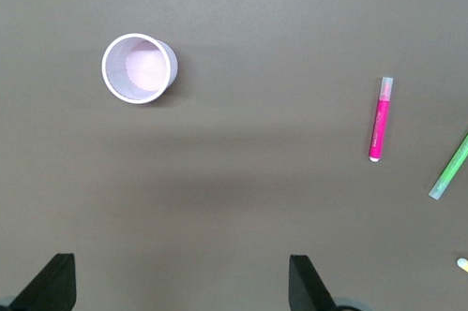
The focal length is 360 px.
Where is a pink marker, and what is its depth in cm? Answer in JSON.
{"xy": [387, 81], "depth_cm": 54.3}
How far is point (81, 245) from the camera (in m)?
0.637
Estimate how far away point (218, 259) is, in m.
0.627
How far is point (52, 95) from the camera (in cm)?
58.3
